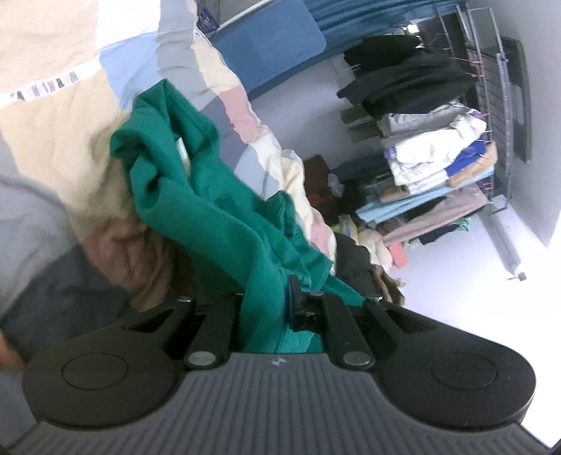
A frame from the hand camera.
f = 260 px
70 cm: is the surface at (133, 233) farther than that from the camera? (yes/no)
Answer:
no
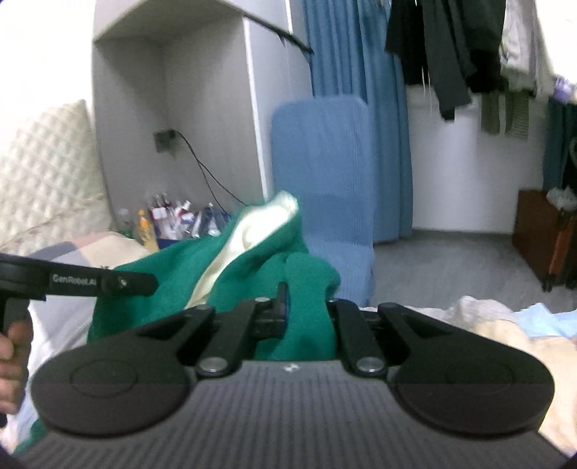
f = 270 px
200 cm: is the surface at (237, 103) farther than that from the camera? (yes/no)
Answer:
no
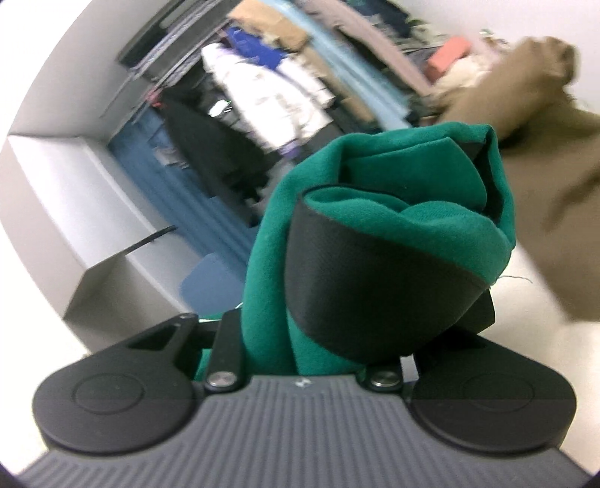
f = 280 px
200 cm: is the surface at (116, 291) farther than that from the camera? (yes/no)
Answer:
no
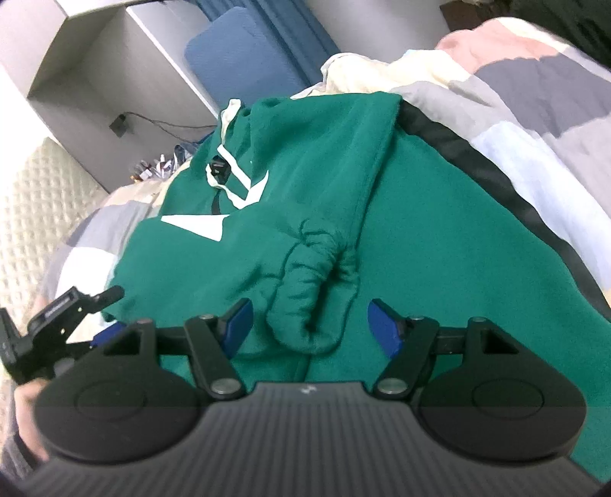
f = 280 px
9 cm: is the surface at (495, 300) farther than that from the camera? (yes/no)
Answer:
yes
